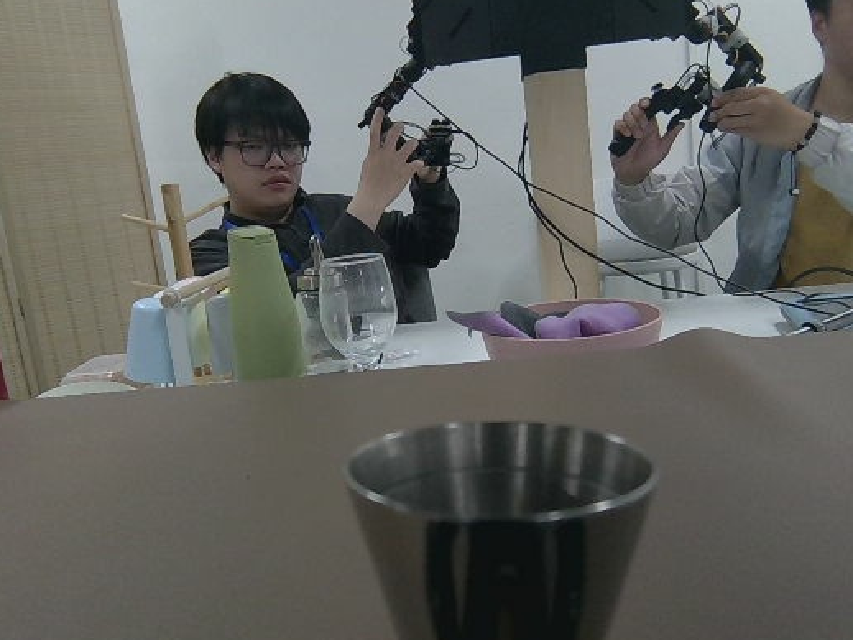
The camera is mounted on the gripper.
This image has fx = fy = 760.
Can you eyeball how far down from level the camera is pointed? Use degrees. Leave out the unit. 12
